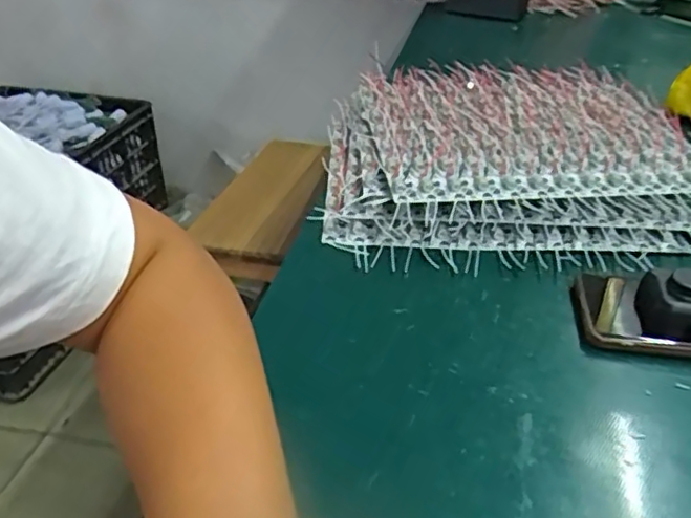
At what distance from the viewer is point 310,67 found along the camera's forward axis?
140.9 cm

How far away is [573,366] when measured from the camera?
40.2 cm

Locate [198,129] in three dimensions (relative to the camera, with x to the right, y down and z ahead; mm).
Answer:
(-358, -317, 1601)

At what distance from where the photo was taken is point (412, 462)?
1.139ft

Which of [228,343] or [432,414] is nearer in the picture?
[228,343]

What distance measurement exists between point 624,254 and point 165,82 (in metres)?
1.340

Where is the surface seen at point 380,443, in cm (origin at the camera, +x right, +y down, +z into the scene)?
(1.9, 10.2, 35.9)

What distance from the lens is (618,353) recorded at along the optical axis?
40.9cm

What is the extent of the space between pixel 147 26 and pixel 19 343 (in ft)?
4.622

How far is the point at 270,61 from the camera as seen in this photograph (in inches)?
58.03

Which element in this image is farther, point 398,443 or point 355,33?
point 355,33

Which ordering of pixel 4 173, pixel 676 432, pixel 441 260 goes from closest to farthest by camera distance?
1. pixel 4 173
2. pixel 676 432
3. pixel 441 260

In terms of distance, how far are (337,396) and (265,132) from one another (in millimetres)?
1210

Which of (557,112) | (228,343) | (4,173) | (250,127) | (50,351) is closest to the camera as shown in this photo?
(4,173)

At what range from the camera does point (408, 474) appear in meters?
0.341

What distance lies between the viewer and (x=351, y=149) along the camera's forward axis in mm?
620

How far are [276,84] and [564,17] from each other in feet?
2.227

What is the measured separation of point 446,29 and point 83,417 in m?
1.003

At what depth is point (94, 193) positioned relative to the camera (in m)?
0.298

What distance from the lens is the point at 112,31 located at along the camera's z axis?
5.175 ft

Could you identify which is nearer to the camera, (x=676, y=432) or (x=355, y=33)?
(x=676, y=432)

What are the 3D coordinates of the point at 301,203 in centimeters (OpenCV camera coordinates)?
(-7.1, -8.9, 105.2)

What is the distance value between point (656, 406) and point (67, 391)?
1.242 m
